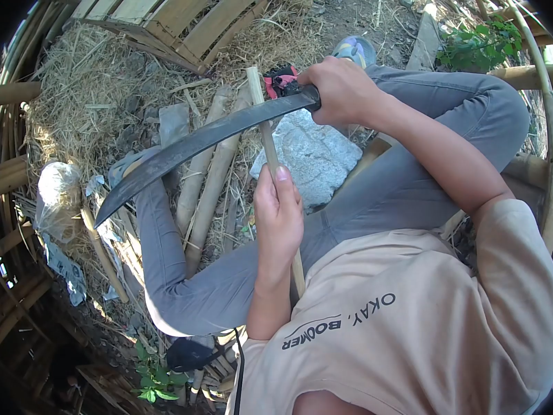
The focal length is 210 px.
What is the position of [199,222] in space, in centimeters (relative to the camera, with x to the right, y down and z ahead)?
(-21.4, 4.0, 56.2)

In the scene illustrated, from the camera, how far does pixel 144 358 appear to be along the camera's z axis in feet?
2.22

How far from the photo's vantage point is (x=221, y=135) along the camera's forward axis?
0.657 feet

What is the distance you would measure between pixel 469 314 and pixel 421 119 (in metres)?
0.22

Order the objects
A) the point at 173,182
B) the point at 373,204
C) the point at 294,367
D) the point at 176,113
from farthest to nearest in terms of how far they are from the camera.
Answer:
the point at 173,182 > the point at 176,113 > the point at 373,204 > the point at 294,367

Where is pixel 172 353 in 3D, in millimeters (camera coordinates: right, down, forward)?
(-396, 543, 587)

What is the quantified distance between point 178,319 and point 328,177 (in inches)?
18.15

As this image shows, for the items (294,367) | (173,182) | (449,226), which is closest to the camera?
(294,367)

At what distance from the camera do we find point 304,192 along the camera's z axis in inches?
18.80

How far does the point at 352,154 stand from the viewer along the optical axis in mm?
445

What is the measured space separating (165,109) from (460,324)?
2.406 feet

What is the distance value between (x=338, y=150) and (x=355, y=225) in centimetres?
19.2

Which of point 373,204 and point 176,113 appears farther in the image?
point 176,113

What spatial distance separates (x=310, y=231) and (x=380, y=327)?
9.17 inches

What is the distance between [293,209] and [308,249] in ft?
0.48

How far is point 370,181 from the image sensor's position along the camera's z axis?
35.4 cm

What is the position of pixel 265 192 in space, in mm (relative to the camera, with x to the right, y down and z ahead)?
(-13, -18, 258)

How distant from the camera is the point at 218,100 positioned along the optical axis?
0.47 m

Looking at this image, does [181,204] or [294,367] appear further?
[181,204]

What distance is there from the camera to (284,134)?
44.8 centimetres

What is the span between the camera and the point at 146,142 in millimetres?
549

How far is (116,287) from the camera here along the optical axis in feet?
2.27
